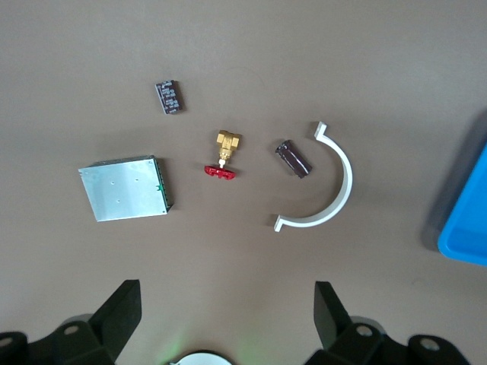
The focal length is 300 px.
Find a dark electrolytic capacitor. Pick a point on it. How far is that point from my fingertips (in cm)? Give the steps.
Where the fingertips would meet: at (227, 297), depth: about 16.4 cm
Dark electrolytic capacitor: at (286, 150), depth: about 46.8 cm
Ahead = object depth - fingertip depth = 46.8 - 16.4 = 30.4 cm
Right of the fingertips: about 7.4 cm
Down from the fingertips: about -11.9 cm
Total distance = sqrt(ahead^2 + right^2 + down^2) = sqrt(30.4^2 + 7.4^2 + (-11.9)^2) = 33.5 cm
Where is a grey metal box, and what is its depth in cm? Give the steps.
Location: (125, 188)
Opposite edges: (87, 193), (164, 184)
Span in the image = sqrt((164 - 87)^2 + (193 - 184)^2) = 78 px
Physical span: about 13.5 cm
Distance = focal length * physical span / span in the image = 300 * 13.5 / 78 = 51.9 cm
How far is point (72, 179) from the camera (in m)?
0.527
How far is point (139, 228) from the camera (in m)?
0.556
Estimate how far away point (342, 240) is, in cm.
54.4
